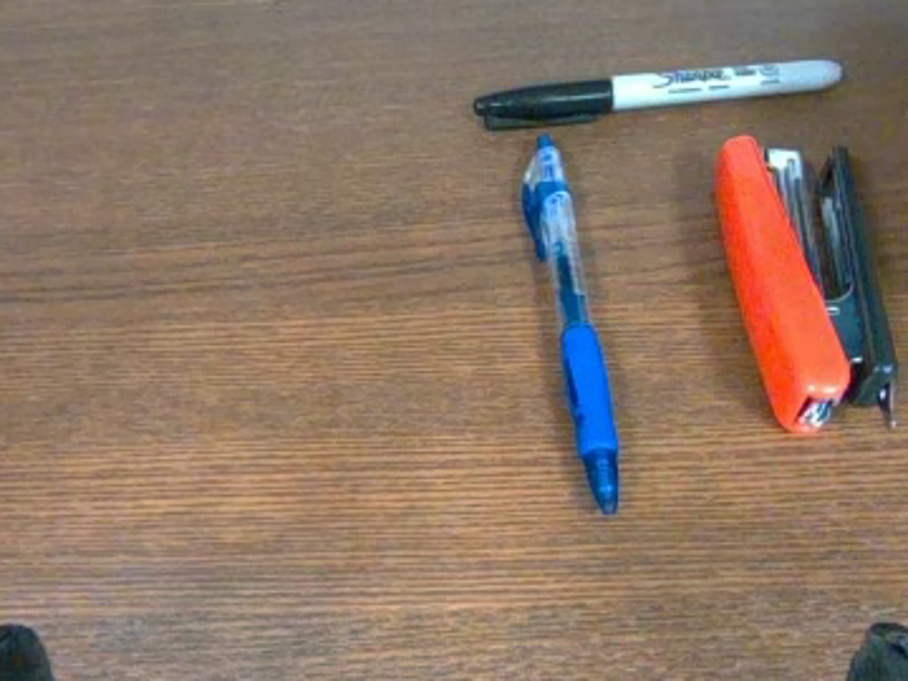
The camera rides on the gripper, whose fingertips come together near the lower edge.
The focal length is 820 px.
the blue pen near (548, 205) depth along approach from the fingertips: 19.8cm
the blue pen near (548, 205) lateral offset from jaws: right by 3.0cm
